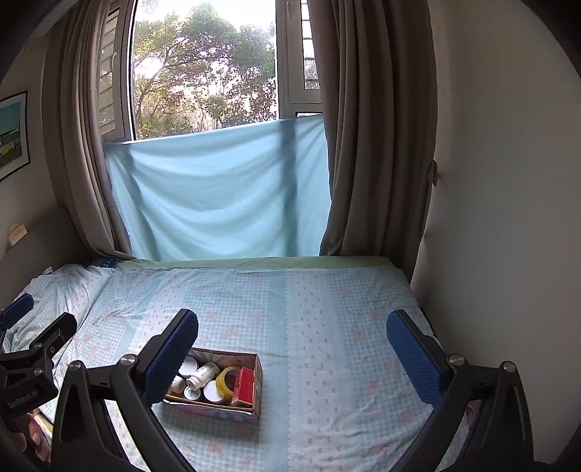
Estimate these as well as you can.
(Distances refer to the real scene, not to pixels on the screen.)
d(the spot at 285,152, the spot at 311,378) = 956 millimetres
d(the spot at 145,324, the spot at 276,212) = 847 millimetres
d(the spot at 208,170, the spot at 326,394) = 1094 millimetres
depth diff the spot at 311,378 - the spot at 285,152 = -430 millimetres
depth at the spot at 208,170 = 1042 millimetres
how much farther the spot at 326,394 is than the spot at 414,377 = 454 millimetres
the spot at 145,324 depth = 725 millimetres
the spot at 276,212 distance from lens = 1181 millimetres
